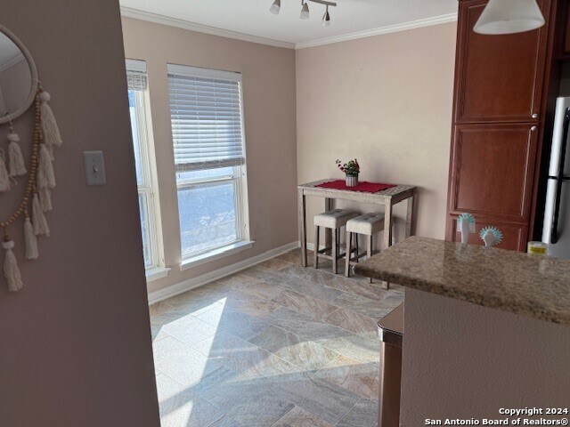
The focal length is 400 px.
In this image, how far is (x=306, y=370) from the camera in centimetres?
243

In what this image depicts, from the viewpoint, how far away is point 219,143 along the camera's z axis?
377 cm

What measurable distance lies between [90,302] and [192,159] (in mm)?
2281

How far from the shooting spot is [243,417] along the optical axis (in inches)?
80.9

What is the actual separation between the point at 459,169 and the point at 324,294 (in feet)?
4.96

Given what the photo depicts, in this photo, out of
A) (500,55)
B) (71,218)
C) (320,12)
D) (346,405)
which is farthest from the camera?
(320,12)

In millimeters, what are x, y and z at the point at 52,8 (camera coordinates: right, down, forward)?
(-737, -652, 1260)

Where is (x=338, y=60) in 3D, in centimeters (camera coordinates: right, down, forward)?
(55, -158, 407)

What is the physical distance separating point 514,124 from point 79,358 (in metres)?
2.82

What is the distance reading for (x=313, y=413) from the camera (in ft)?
6.81

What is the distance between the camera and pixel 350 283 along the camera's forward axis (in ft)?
12.2

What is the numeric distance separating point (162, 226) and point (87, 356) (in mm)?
2000

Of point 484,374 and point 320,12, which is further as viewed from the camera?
point 320,12

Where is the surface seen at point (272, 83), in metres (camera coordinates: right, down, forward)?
(-0.13, -1.37, 4.16)

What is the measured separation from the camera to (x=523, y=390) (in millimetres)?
833

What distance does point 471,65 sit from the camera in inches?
108

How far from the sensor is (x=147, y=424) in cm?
167

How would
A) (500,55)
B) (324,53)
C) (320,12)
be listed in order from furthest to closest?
1. (324,53)
2. (320,12)
3. (500,55)

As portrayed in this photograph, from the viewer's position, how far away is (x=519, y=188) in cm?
271

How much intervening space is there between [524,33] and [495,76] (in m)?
0.28

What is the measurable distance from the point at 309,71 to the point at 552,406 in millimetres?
4018

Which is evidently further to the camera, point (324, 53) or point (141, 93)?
point (324, 53)

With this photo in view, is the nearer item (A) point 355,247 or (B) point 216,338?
(B) point 216,338
